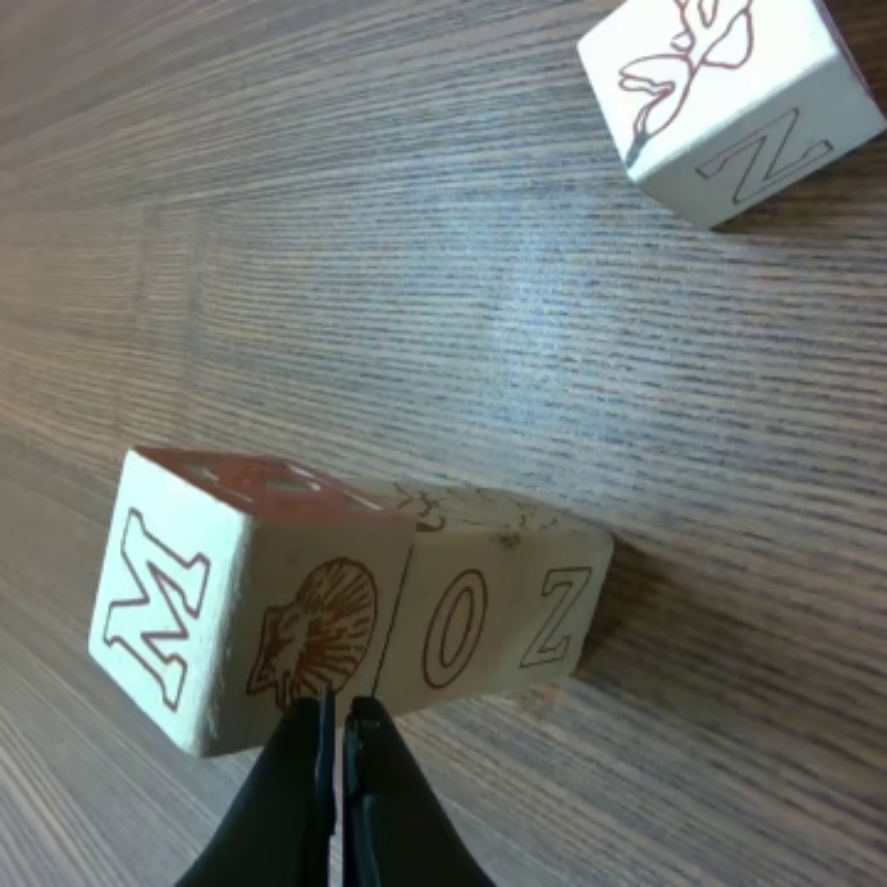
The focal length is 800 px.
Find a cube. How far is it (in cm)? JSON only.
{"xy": [255, 555], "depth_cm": 8.9}
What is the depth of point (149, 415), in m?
0.281
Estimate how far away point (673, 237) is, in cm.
14.9
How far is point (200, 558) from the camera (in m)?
0.093
